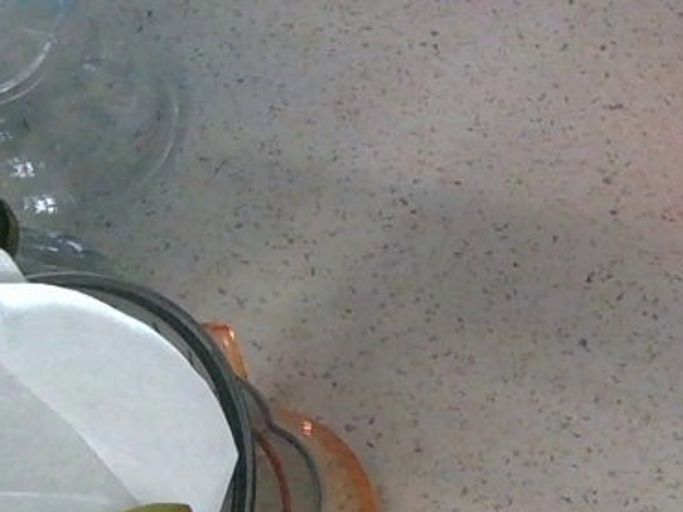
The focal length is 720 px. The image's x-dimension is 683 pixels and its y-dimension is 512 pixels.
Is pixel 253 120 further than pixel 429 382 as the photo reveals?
Yes

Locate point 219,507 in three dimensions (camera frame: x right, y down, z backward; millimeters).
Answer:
(-24, 50, -145)

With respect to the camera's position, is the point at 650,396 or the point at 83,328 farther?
the point at 650,396

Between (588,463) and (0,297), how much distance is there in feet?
0.751

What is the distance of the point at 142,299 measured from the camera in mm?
178

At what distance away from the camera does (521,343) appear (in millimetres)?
317

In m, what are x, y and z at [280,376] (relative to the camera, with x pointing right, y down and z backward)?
(-0.027, 0.055, -0.335)

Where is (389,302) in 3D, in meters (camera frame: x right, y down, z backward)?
(0.023, 0.022, -0.339)

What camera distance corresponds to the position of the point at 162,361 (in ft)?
0.528

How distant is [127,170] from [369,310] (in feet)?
0.511

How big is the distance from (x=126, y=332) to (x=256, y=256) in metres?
0.201

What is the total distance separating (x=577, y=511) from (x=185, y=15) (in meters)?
0.345

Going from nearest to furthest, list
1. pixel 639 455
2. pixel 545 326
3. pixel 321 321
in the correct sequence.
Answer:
pixel 639 455
pixel 545 326
pixel 321 321

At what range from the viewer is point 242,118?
1.313 ft

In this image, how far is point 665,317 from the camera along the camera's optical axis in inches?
12.12

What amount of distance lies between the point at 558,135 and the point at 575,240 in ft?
0.195

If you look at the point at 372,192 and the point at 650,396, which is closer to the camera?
the point at 650,396

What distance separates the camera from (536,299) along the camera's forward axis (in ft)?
1.064

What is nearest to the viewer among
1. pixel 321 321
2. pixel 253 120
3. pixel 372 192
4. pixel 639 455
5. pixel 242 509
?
pixel 242 509

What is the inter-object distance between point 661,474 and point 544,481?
49mm

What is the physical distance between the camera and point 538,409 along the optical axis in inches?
11.96

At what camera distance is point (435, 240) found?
347 mm

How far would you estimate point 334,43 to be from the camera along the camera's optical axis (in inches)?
16.11
